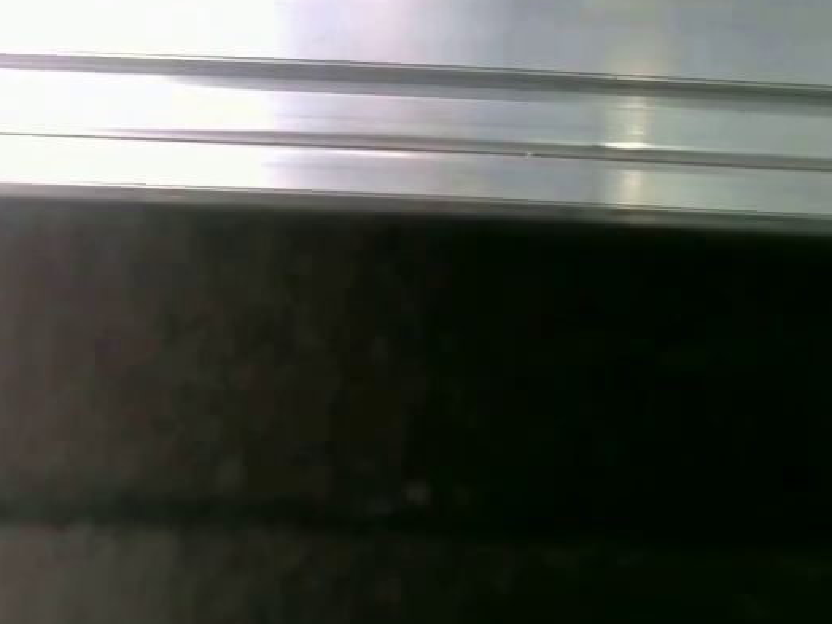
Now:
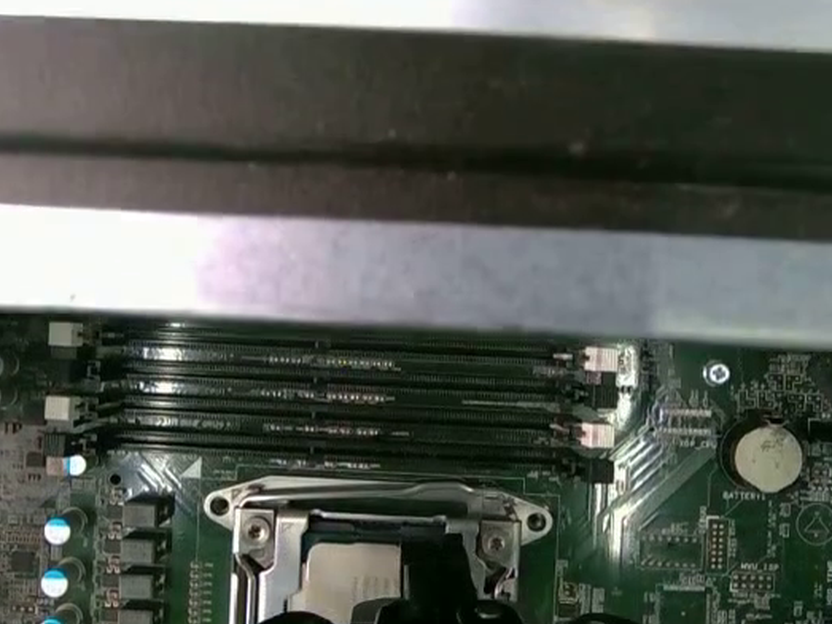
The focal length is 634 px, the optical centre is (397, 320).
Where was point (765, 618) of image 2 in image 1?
out of view
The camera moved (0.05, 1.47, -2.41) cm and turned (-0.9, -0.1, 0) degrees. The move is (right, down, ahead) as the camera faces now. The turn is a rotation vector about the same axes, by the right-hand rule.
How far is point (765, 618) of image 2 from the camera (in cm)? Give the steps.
In image 1: out of view, so can't triangulate
Depth ≈ 18.7 cm
